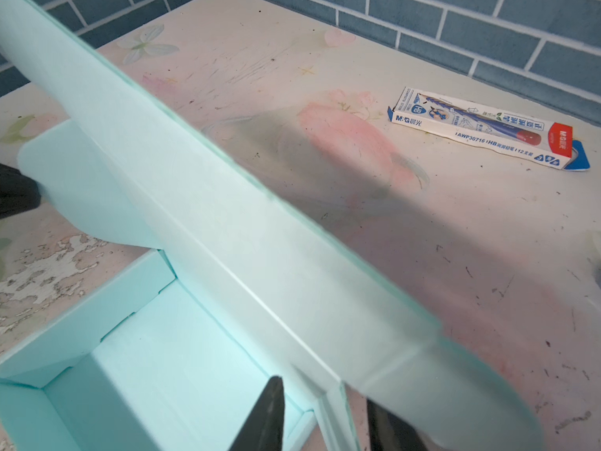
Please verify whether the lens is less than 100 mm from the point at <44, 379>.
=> nope
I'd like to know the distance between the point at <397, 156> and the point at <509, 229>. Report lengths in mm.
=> 129 mm
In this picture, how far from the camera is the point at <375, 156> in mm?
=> 296 mm
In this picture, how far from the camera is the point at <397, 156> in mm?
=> 293 mm
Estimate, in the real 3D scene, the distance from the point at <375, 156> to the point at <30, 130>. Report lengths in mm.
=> 450 mm
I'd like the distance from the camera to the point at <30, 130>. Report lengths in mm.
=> 385 mm
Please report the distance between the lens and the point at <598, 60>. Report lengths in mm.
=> 279 mm
